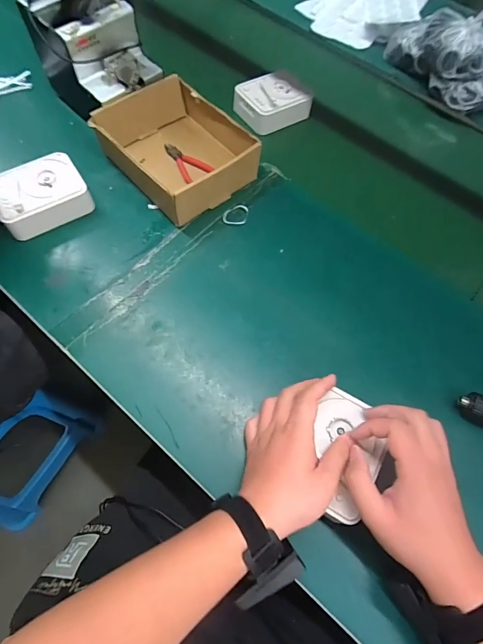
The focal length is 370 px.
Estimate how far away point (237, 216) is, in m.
0.592
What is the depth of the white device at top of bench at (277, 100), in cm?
70.6
